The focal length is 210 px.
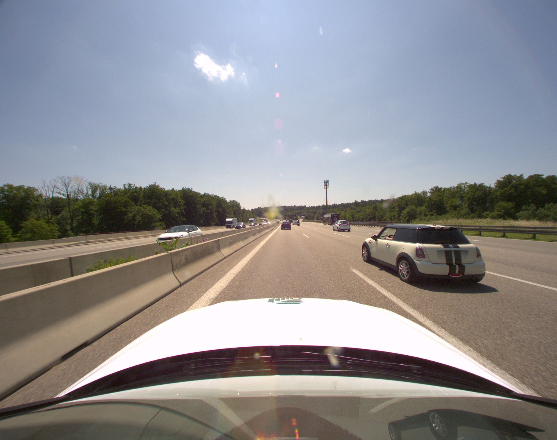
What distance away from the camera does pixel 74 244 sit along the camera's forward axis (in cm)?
2342

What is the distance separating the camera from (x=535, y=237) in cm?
1469

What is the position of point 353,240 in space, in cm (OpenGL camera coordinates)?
(526, -158, -1551)

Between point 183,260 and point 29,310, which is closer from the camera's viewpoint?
point 29,310

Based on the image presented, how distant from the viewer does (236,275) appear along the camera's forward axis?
590 cm

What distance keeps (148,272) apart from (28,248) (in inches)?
1023

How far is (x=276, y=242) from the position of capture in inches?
580

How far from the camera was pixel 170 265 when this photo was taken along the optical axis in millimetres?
4813

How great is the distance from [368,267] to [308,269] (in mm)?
1957

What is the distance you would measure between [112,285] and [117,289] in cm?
12

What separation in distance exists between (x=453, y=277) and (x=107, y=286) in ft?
18.5

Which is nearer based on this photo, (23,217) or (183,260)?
(183,260)

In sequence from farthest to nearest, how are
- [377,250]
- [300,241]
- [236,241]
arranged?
[300,241], [236,241], [377,250]

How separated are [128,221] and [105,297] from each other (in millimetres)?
85816

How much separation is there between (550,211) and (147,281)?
86487 millimetres

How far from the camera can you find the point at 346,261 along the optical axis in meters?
7.55

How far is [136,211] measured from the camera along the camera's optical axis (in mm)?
72670

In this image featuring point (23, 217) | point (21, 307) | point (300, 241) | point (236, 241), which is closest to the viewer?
point (21, 307)

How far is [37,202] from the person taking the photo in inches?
3013

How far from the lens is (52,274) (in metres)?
4.04

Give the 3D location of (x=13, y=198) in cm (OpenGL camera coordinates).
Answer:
(-9385, 700, -7279)

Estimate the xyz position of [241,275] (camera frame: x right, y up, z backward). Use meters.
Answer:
(-1.13, -1.56, -5.80)
